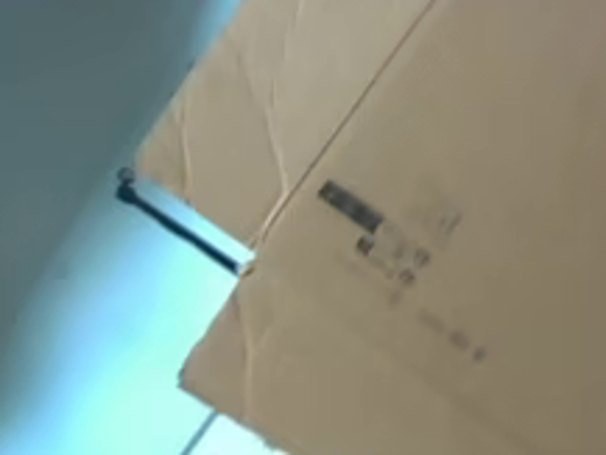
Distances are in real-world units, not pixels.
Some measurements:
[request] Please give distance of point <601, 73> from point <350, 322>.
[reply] 31.9 centimeters
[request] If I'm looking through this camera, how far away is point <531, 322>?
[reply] 89.7 centimeters
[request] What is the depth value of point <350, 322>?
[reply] 89.6 centimeters
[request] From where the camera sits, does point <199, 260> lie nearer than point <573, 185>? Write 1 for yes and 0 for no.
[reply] 0
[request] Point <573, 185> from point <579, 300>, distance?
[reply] 10.8 centimeters
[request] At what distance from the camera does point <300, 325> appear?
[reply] 89.6 centimeters
